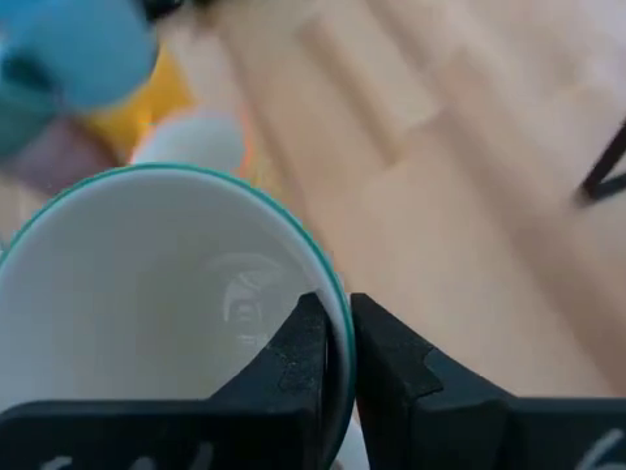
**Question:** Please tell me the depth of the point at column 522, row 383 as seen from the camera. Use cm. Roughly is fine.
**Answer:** Its depth is about 25 cm.

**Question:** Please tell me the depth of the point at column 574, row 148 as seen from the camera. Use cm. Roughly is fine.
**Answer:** Its depth is about 31 cm.

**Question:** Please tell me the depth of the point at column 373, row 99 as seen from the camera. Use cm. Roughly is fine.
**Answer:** Its depth is about 37 cm.

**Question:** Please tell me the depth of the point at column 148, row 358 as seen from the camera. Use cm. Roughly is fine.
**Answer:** Its depth is about 12 cm.

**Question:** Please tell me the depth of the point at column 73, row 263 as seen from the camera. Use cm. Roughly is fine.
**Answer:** Its depth is about 10 cm.

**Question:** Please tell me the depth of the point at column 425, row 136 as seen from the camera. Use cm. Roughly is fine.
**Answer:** Its depth is about 34 cm.

